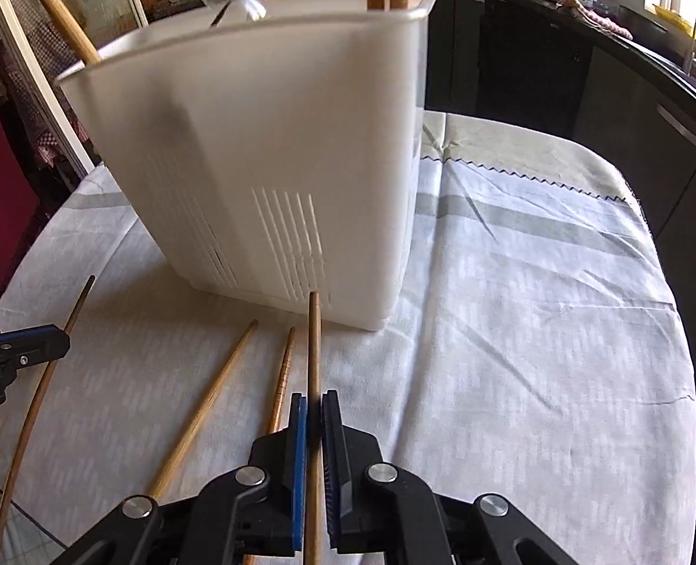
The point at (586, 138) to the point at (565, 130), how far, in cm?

9.7

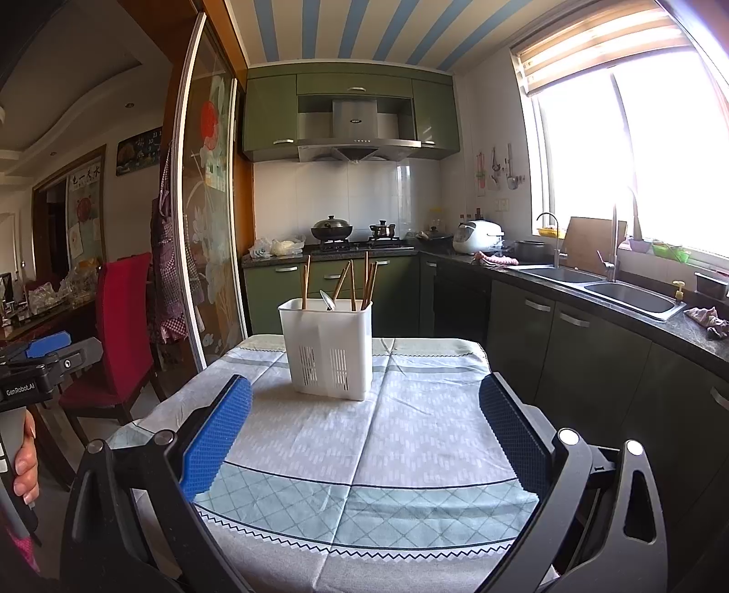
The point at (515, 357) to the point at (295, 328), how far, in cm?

96.1

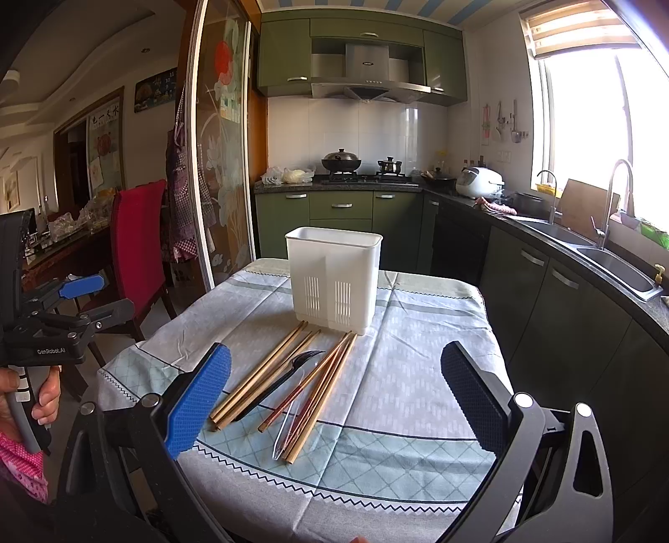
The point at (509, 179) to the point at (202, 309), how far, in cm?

193.2

